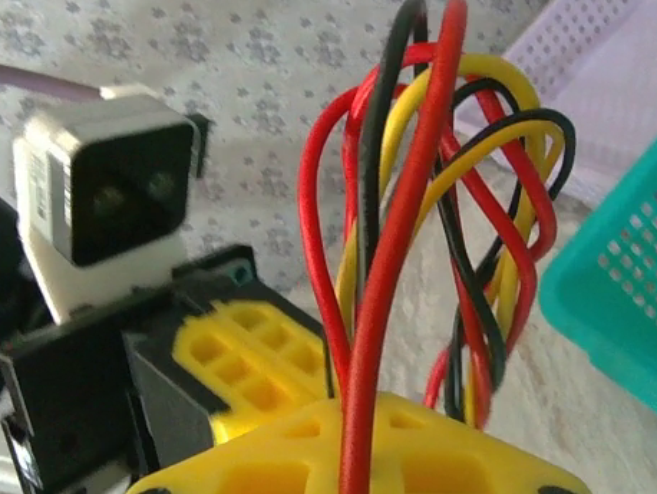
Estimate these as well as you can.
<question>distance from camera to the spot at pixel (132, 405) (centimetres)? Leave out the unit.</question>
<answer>18.1</answer>
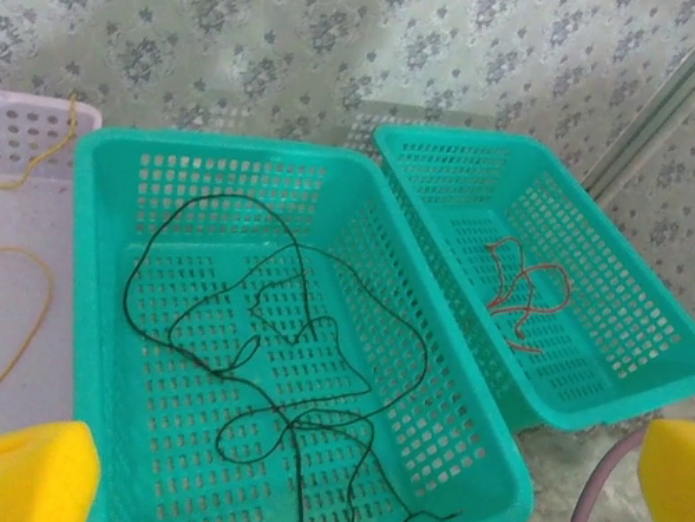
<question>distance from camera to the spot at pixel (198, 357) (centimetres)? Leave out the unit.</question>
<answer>43.2</answer>
